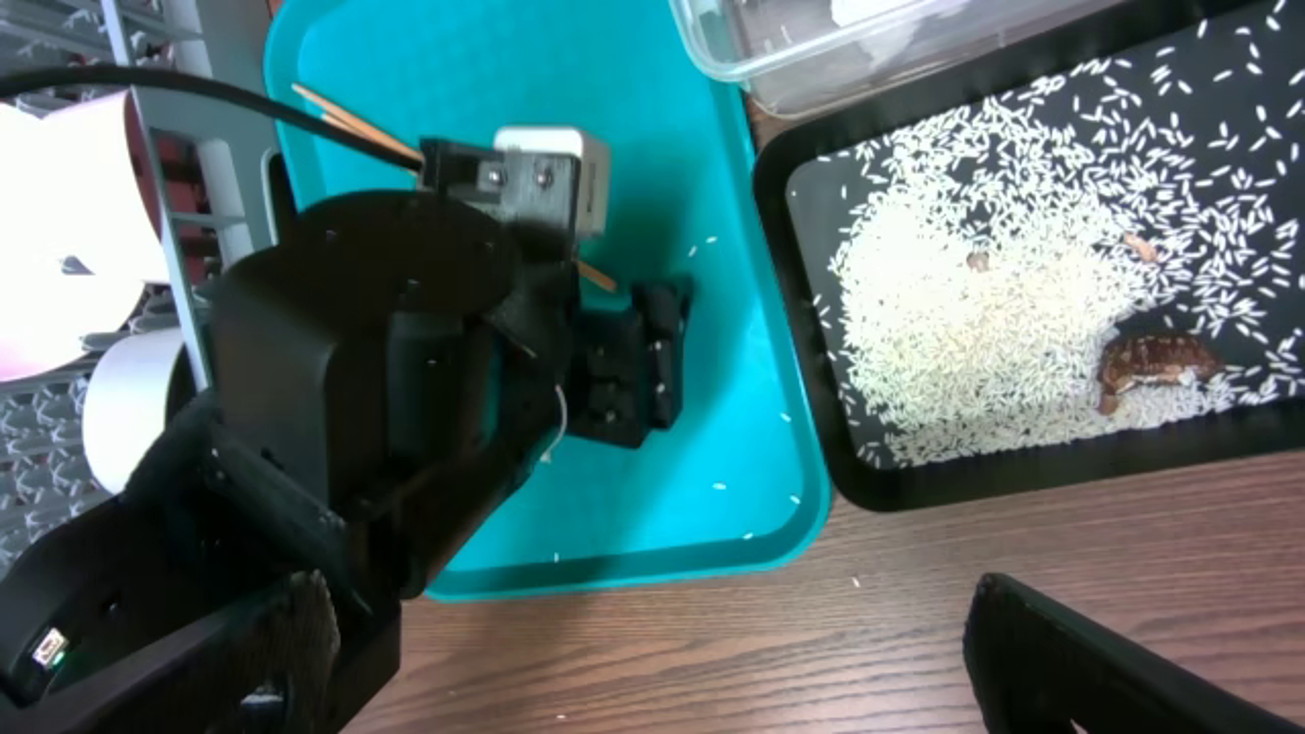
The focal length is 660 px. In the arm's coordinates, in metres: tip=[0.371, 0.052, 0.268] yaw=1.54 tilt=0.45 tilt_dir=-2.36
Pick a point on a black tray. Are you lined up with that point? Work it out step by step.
Black tray: pixel (1244, 431)
Spot straight below the gripper: (815, 372)
Error right in the picture ≈ 0.180 m
Error up in the picture ≈ -0.015 m
Picture right, in the arm's axes = (cos(yaw), sin(yaw)) = (cos(1.54), sin(1.54)) = (0.031, 1.000)
Picture up, in the arm's axes = (-sin(yaw), cos(yaw)) = (-1.000, 0.031)
Move = error right × picture right + error up × picture up = 0.180 × (0.031, 1.000) + (-0.015) × (-1.000, 0.031) = (0.021, 0.180) m
Target = tip + move = (0.371, 0.052) + (0.021, 0.180) = (0.392, 0.232) m
Distance to move = √(0.021² + 0.180²) = 0.181 m
Lined up (within 0.02 m)? 0.181 ≥ 0.02, so no
